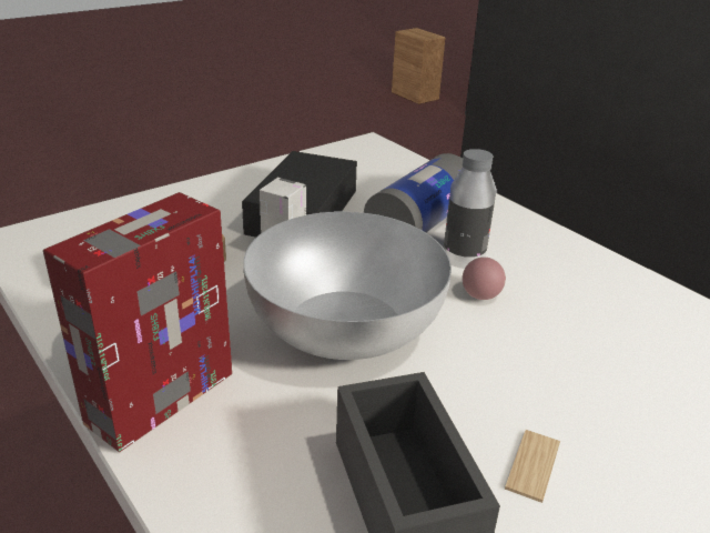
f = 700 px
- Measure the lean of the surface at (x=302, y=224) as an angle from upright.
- ~3°
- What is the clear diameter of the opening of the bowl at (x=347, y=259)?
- ~7.2 inches
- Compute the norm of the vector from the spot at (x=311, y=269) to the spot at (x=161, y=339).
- ~8.6 inches
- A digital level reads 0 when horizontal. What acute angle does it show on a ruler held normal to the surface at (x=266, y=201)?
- ~0°
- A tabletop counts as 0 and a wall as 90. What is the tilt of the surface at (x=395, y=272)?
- ~51°
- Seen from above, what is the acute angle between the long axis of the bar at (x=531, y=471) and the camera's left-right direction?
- ~65°
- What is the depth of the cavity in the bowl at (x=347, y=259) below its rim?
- ~2.8 inches
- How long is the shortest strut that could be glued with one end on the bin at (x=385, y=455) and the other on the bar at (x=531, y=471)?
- ~1.6 inches
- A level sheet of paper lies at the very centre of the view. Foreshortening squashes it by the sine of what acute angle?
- ~32°
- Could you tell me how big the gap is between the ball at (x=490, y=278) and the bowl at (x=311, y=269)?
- ~1.9 inches
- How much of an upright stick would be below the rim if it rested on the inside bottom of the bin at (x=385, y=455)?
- ~2.0 inches
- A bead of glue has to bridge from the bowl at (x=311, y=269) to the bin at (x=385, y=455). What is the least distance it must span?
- ~1.8 inches
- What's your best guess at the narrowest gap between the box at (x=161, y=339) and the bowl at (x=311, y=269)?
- ~1.1 inches
